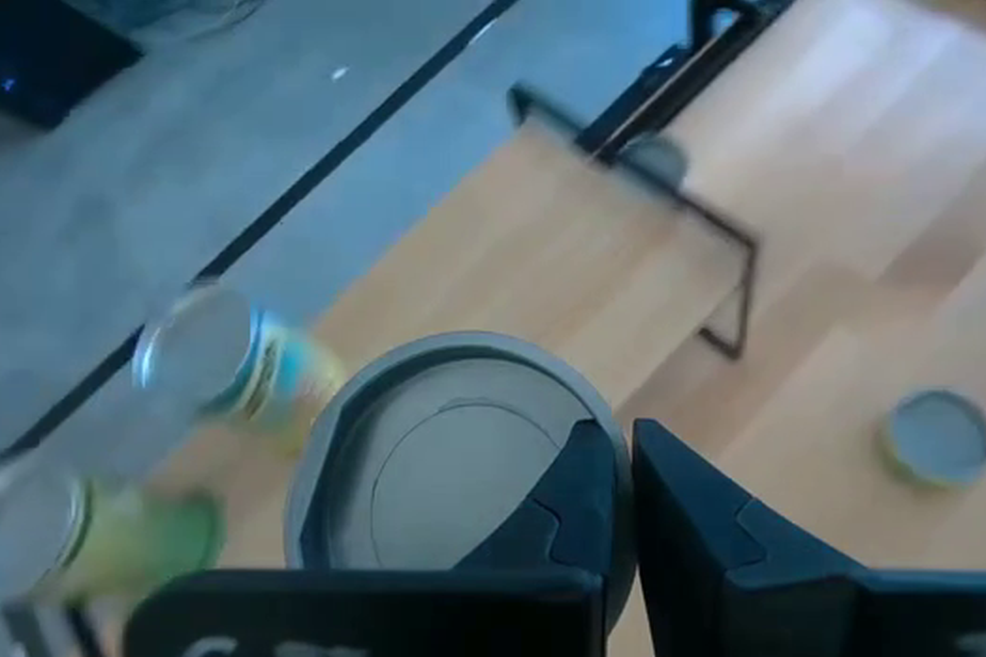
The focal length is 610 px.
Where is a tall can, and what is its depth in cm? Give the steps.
Pixel: (226, 362)
Edge pixels: (209, 419), (268, 312)
Apparent size = √((268 − 209)² + (419 − 312)²) = 122 px
Physical size ≈ 6.1 cm
Distance = focal length × physical size / apparent size = 610 × 6.1 / 122 = 30.5 cm
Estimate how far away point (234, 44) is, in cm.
227.4
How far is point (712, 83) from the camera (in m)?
0.607
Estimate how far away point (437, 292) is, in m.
0.403
